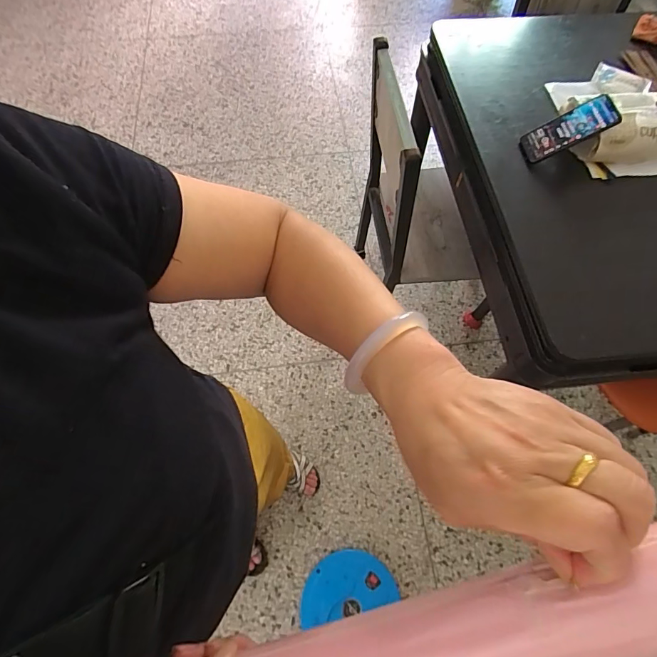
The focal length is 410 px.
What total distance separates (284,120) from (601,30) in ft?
4.301

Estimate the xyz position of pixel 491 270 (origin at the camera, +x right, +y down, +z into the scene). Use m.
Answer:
(0.354, -0.131, 0.880)

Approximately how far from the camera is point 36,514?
0.177 meters

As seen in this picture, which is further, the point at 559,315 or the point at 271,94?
the point at 271,94

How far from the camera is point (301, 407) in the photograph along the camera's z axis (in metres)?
1.372

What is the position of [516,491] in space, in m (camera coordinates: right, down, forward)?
(0.079, 0.067, 0.179)

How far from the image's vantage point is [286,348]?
1451 millimetres

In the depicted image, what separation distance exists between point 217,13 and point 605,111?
2.323 m

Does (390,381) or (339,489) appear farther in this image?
(339,489)

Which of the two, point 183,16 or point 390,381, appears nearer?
point 390,381

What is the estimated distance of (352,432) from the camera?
1349mm

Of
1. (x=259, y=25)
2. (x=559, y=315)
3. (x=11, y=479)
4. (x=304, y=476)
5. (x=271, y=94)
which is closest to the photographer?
(x=11, y=479)

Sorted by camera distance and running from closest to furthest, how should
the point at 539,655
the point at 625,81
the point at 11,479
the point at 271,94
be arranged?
the point at 11,479, the point at 539,655, the point at 625,81, the point at 271,94

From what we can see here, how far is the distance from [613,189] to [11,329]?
3.167 feet

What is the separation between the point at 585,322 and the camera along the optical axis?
0.787 m

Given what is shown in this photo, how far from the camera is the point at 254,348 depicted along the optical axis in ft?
4.778

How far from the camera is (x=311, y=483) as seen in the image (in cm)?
124.6

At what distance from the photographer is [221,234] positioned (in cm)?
26.8

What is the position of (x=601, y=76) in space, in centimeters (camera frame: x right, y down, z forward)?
(63.0, -58.4, 88.4)

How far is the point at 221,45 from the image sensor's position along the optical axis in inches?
80.24

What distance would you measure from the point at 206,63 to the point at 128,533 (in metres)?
2.389

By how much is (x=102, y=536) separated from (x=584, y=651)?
0.217 meters

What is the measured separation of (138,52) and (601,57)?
211.0cm
